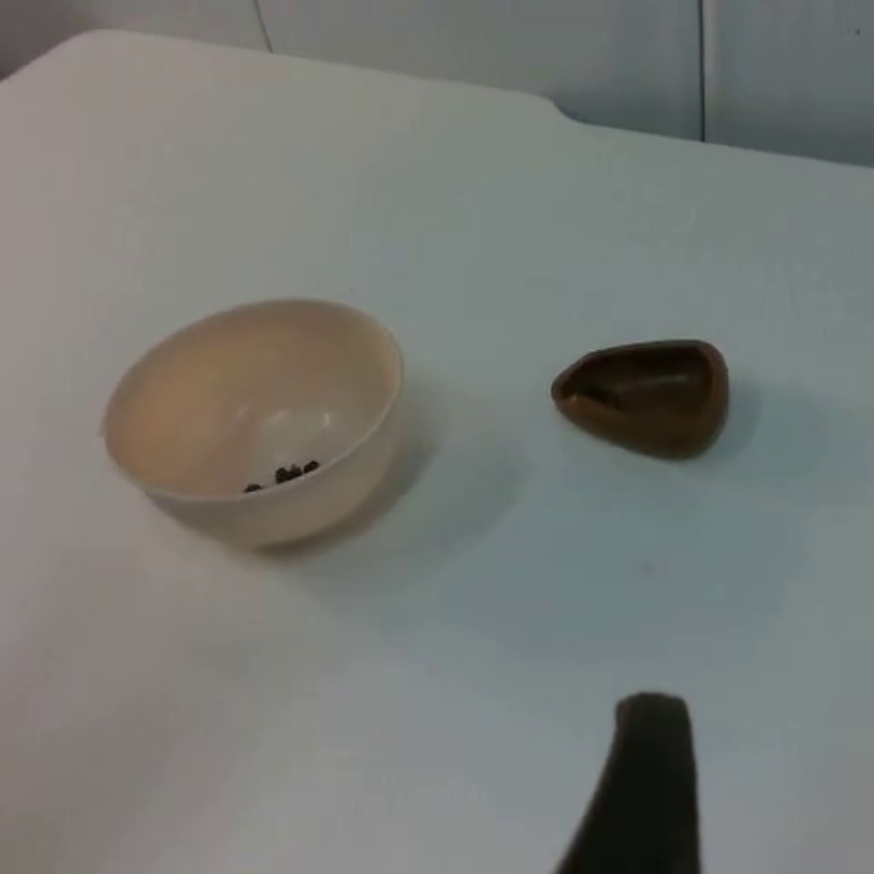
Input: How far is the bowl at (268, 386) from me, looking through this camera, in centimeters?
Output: 60.8cm
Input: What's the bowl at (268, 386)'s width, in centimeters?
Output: 13.9cm
